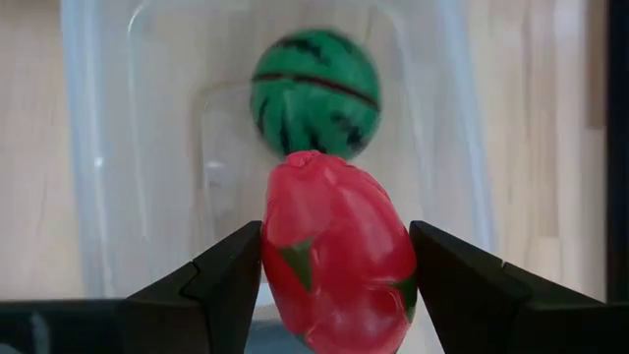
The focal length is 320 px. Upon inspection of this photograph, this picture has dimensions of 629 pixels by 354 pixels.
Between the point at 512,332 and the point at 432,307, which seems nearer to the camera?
the point at 512,332

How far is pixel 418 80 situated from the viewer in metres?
0.201

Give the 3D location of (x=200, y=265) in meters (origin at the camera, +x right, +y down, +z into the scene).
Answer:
(-0.025, 0.019, 0.070)

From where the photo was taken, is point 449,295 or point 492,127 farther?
point 492,127

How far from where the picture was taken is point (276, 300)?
9.1 centimetres

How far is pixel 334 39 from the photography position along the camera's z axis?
0.423ft

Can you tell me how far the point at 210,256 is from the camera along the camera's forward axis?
76mm

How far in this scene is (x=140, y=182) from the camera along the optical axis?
16.7 centimetres

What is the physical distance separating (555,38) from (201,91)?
0.795ft

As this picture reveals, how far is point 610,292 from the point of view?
8.64 inches

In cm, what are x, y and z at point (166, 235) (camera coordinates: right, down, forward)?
(-7.7, 2.9, 16.8)

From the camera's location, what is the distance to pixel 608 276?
220 millimetres

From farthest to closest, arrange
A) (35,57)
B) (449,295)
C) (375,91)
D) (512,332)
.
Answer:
(35,57) → (375,91) → (449,295) → (512,332)

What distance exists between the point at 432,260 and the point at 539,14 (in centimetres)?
22.8

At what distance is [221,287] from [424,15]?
0.687 ft

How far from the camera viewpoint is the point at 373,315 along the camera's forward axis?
0.085m

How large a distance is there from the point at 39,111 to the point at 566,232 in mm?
326
